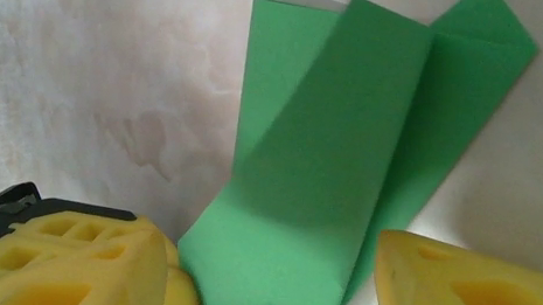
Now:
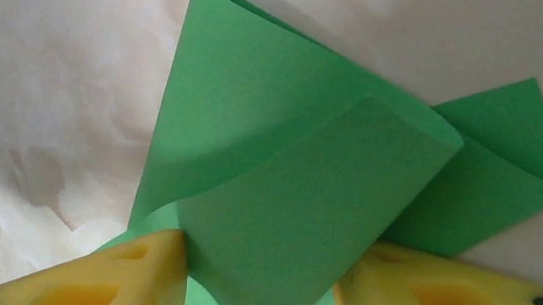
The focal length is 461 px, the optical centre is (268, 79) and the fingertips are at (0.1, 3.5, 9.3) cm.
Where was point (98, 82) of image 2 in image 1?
[198, 46]
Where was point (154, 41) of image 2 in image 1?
[245, 3]
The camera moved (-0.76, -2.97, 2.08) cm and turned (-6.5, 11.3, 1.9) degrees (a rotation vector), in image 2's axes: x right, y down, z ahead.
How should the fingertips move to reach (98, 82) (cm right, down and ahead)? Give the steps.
Same point in image 1: (198, 46)
Lens distortion: small
With the camera's turn undone = (198, 46) rotated by (6.5, -11.3, -1.9) degrees = (97, -6)
Parallax in y = -6 - 82 = -88 px
Pixels from centre = -6 - 79 = -85 px
Depth = (focal length * move down - pixels from centre * move ahead) / parallax = (461 * (-2.97) - (-85) * 2.08) / (-88) = (-1369.17 - (-176.8)) / (-88) = -1192.37 / (-88) = 13.5 cm
Right of the camera = (x - centre x) * depth / focal length = (98 - 268) * 13.5 / 461 = -5.0 cm
Down from the camera = (y - centre y) * depth / focal length = (82 - 79) * 13.5 / 461 = 0.1 cm
From the fingertips = (right, down, depth) - fingertips = (-5.0, 0.1, 13.5) - (0.1, 3.5, 9.3) = (-5.1, -3.4, 4.2) cm
Between the fingers? no
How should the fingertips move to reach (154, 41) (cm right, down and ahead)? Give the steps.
Same point in image 1: (245, 3)
Lens distortion: small
With the camera's turn undone = (245, 3) rotated by (6.5, -11.3, -1.9) degrees = (146, -53)
Parallax in y = -53 - 41 = -94 px
Pixels from centre = -53 - 79 = -132 px
Depth = (focal length * move down - pixels from centre * move ahead) / parallax = (461 * (-2.97) - (-132) * 2.08) / (-94) = (-1369.17 - (-274.56)) / (-94) = -1094.61 / (-94) = 11.6 cm
Right of the camera = (x - centre x) * depth / focal length = (154 - 268) * 11.6 / 461 = -2.9 cm
Down from the camera = (y - centre y) * depth / focal length = (41 - 79) * 11.6 / 461 = -1.0 cm
From the fingertips = (right, down, depth) - fingertips = (-2.9, -1.0, 11.6) - (0.1, 3.5, 9.3) = (-3.0, -4.5, 2.3) cm
Between the fingers? no
